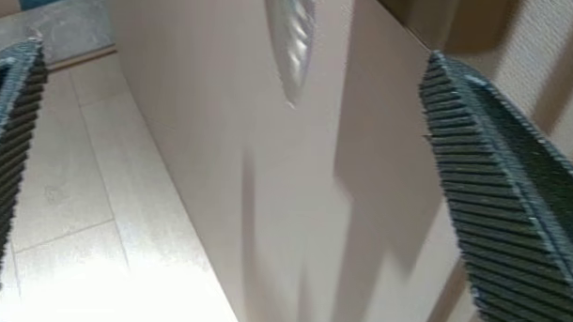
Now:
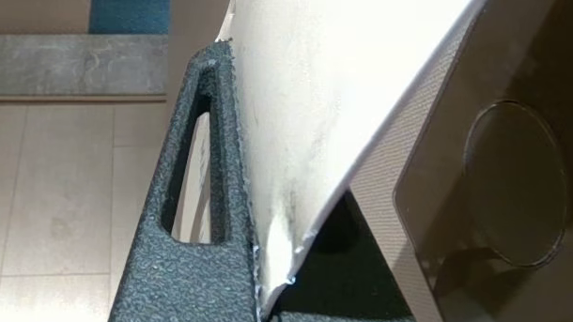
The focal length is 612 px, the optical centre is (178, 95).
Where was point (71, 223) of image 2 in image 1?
[64, 186]
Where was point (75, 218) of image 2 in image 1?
[66, 180]
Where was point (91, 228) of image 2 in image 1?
[84, 184]
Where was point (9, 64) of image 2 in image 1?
out of view
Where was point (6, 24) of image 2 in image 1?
out of view
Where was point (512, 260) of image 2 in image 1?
out of view
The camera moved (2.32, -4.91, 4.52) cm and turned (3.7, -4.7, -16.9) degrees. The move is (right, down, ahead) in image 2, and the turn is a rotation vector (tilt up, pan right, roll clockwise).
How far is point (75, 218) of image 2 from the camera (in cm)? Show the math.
Match in image 1: (66, 180)
Lens distortion: small
Corrected for the turn = (66, 180) rotated by (-3.7, 4.7, 16.9) degrees = (90, 190)
Shift in y = 190 - 218 = -28 px
Pixels from centre = 190 - 95 = 95 px
Depth = (focal length · move down - pixels from centre · move ahead) / shift = (612 · (-4.91) - 95 · 4.52) / (-28) = (-3004.92 - 429.4) / (-28) = -3434.32 / (-28) = 122.7 cm
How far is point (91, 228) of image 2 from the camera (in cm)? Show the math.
Match in image 1: (84, 184)
Lens distortion: small
Corrected for the turn = (84, 184) rotated by (-3.7, 4.7, 16.9) degrees = (106, 199)
Shift in y = 199 - 228 = -29 px
Pixels from centre = 199 - 95 = 104 px
Depth = (focal length · move down - pixels from centre · move ahead) / shift = (612 · (-4.91) - 104 · 4.52) / (-29) = (-3004.92 - 470.08) / (-29) = -3475 / (-29) = 119.8 cm
